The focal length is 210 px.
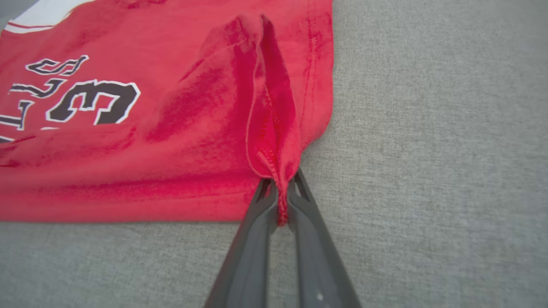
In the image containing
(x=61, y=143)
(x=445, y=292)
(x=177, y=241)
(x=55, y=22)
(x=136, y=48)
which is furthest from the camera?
(x=55, y=22)

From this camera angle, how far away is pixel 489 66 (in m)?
0.14

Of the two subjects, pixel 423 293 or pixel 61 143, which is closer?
pixel 423 293

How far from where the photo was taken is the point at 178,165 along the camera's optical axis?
0.404 ft

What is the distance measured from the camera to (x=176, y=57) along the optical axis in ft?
0.57

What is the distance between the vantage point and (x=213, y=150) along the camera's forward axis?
0.12m

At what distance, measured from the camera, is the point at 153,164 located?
0.12m

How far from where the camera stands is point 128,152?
0.13 metres

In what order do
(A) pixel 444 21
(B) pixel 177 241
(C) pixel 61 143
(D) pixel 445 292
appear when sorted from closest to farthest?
(D) pixel 445 292 < (B) pixel 177 241 < (C) pixel 61 143 < (A) pixel 444 21

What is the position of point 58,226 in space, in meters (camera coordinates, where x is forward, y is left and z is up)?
(0.126, 0.135, -0.046)

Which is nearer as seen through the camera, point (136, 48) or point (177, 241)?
point (177, 241)

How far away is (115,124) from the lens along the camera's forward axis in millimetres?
148

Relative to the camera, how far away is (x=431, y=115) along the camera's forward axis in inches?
4.84

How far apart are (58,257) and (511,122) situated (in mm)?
277

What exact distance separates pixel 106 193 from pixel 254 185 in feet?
0.31

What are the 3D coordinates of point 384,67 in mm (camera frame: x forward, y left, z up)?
(145, -77, 59)

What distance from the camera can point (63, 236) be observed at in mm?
123

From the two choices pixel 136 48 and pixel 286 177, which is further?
pixel 136 48

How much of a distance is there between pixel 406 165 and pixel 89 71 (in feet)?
0.85

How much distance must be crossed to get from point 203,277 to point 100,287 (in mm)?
59

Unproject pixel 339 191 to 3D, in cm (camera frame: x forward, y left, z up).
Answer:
(11.1, -3.4, -2.0)

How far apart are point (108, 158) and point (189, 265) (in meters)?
0.09

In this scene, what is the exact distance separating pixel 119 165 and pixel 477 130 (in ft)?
0.69
